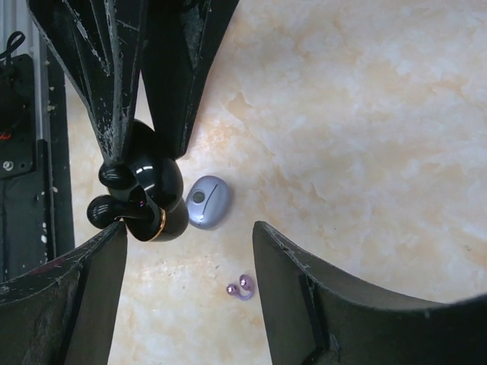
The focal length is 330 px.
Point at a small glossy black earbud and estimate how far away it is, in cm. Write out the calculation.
Location: (107, 209)
Opposite edges: (86, 214), (144, 205)
Apparent size = √((144 - 86)² + (214 - 205)²) = 59 px
Actual size ≈ 2.5 cm
Depth = focal length × actual size / apparent size = 330 × 2.5 / 59 = 14.0 cm
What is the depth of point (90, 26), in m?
0.121
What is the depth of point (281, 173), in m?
0.394
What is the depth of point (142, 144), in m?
0.135
